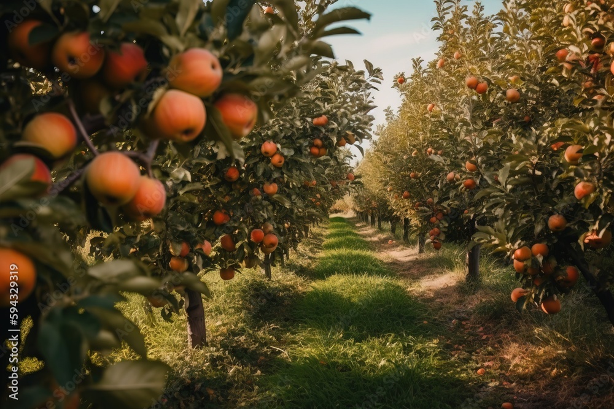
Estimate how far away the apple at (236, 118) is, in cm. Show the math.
Edges: (224, 95), (251, 130)
Real size ≈ 11.3 cm
Size in pixels = √((251 − 224)² + (130 − 95)²) = 44 px
Focal length ≈ 380 px
Depth = focal length × real size / size in pixels = 380 × 11.3 / 44 = 97.6 cm
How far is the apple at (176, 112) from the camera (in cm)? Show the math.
Edges: (152, 115), (206, 115)
Real size ≈ 12.0 cm
Size in pixels = 206 − 152 = 54 px
Depth = focal length × real size / size in pixels = 380 × 12.0 / 54 = 84.4 cm
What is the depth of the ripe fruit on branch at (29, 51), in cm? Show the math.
Edges: (30, 19), (30, 67)
Real size ≈ 10.9 cm
Size in pixels = 67 − 19 = 48 px
Depth = focal length × real size / size in pixels = 380 × 10.9 / 48 = 86.3 cm
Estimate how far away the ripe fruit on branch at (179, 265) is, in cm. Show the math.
Edges: (169, 264), (188, 264)
Real size ≈ 16.5 cm
Size in pixels = 188 − 169 = 19 px
Depth = focal length × real size / size in pixels = 380 × 16.5 / 19 = 330.0 cm
